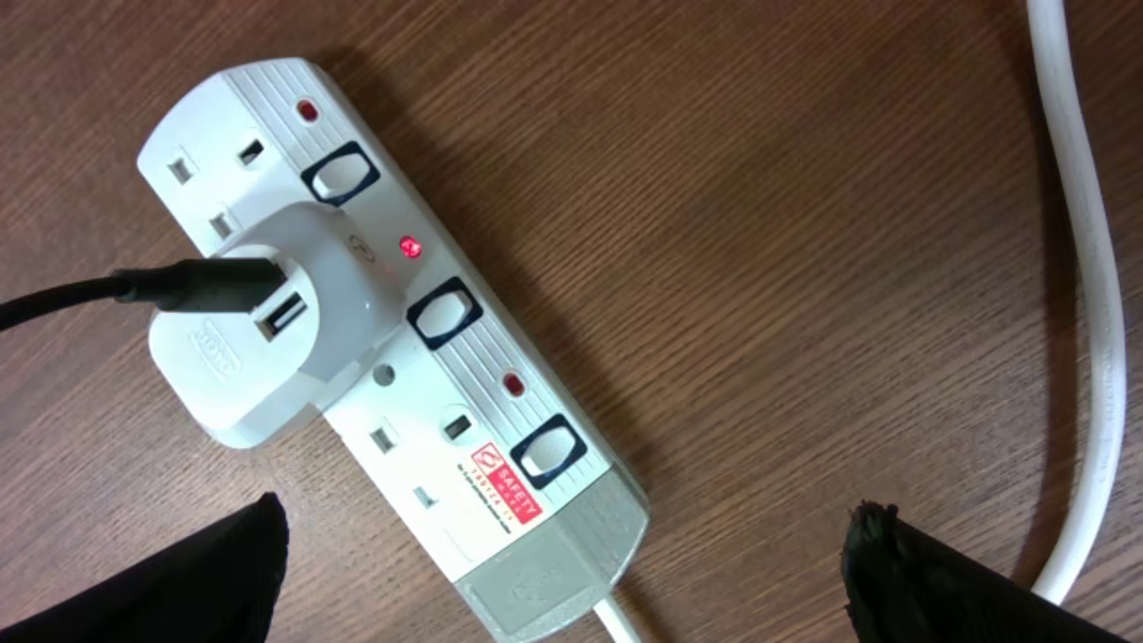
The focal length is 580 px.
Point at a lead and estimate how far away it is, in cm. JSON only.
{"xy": [1099, 268], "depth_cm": 17.2}
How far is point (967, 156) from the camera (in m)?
0.178
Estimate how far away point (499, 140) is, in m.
0.198
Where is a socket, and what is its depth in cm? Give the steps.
Location: (447, 386)
Edges: (314, 408), (482, 281)
Apparent size = sqrt((482 - 314)**2 + (408 - 281)**2) = 211 px
Physical size ~ 6.4 cm
Distance from the camera = focal length * physical size / apparent size = 580 * 6.4 / 211 = 17.6 cm
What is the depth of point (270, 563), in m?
0.090
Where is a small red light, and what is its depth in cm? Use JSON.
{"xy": [411, 249], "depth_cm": 18.3}
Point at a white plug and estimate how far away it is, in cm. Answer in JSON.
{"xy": [268, 340], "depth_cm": 15.1}
